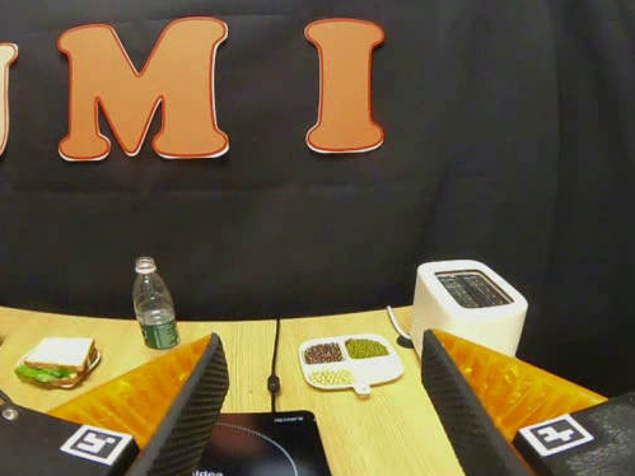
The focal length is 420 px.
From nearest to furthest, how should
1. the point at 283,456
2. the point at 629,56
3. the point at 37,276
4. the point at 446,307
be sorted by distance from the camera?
1. the point at 283,456
2. the point at 446,307
3. the point at 629,56
4. the point at 37,276

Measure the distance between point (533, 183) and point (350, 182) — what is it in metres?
0.483

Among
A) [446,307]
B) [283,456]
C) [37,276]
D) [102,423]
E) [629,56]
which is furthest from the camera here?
[37,276]

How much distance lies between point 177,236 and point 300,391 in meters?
0.458

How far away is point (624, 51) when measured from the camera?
2.149 feet

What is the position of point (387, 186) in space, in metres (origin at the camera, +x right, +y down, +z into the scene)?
(0.153, -0.124, 0.877)

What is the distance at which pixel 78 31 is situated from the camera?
66.0 cm

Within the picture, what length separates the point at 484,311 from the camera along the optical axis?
509mm

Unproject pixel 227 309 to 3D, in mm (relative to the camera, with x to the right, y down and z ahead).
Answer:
(-205, 194, 920)

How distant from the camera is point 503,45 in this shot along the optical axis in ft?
2.658

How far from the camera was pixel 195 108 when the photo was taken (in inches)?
30.14

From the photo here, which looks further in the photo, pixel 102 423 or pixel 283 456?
pixel 283 456

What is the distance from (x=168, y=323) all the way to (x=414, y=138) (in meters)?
0.650

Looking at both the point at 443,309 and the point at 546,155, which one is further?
the point at 546,155

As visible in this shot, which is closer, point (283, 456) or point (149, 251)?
point (283, 456)

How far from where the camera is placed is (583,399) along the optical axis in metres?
0.091

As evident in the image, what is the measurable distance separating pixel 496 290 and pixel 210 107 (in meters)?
0.653

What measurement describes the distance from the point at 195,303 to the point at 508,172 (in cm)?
81.7

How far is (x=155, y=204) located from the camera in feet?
2.693

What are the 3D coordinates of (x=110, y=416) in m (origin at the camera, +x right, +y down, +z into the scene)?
(-0.056, 0.060, 0.094)

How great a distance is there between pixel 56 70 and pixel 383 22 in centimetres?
74.1

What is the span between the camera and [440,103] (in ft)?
2.746

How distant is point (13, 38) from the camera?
2.040 ft
